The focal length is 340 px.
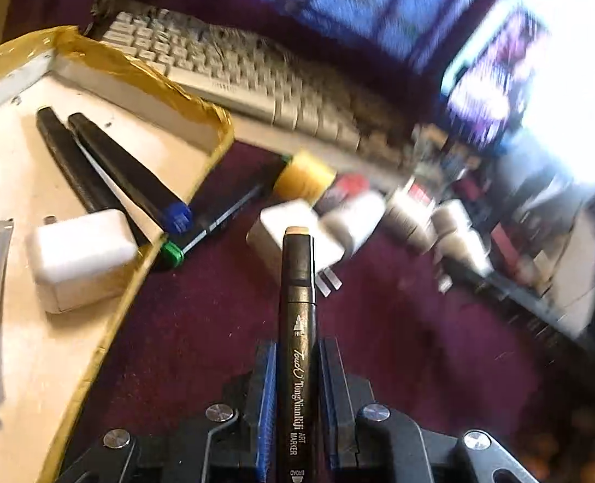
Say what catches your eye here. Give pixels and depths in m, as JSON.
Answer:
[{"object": "dark maroon cloth", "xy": [192, 308], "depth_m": 0.169}, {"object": "yellow-lidded bottle", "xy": [305, 175], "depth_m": 0.237}, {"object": "beige keyboard", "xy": [247, 72], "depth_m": 0.303}, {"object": "green-capped marker", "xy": [210, 227], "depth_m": 0.194}, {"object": "white plug block", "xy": [272, 235], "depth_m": 0.202}, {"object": "shallow tray", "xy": [111, 330], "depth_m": 0.109}]

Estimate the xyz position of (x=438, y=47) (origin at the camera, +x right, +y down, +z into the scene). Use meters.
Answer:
(0.163, -0.228, 0.318)

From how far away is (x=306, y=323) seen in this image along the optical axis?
11.2cm

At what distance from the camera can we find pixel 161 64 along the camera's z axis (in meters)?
0.253

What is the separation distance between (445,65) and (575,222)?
292 mm

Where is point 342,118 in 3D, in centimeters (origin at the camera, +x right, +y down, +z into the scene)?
(4.9, -13.5, 34.8)

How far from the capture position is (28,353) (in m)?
0.108

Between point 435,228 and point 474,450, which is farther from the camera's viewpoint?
point 435,228

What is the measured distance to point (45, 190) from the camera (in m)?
0.158

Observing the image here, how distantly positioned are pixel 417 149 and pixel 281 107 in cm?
19.4

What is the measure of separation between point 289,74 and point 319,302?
25.4 cm

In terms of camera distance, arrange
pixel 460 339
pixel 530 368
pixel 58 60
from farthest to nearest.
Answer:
pixel 530 368, pixel 460 339, pixel 58 60

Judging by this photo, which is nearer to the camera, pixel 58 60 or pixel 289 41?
pixel 58 60

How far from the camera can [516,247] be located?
0.413m

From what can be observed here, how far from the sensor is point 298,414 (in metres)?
0.093

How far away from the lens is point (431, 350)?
24.5 cm

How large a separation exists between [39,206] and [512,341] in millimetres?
462

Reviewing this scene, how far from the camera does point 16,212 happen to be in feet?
0.457
